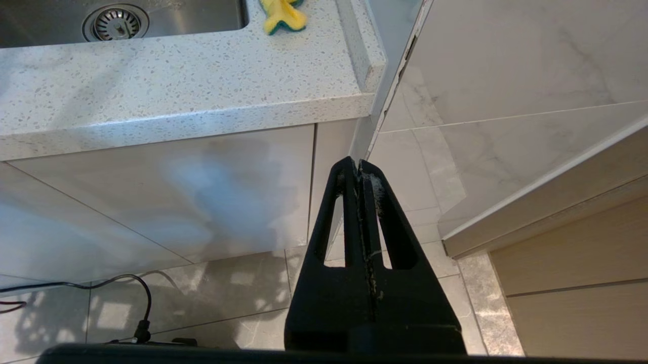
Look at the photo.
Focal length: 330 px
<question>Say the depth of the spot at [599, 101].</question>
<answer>Estimated at 13.7 inches.</answer>
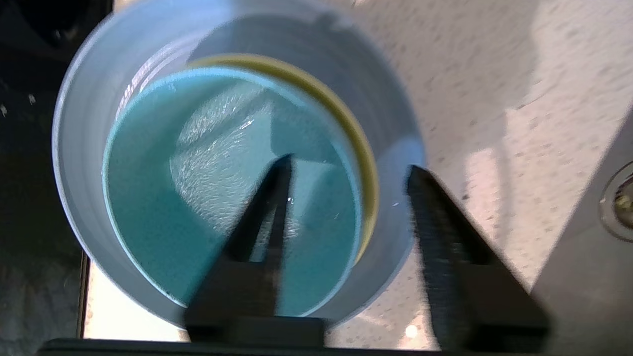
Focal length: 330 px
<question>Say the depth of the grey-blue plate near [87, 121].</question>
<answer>Estimated at 6.6 inches.</answer>
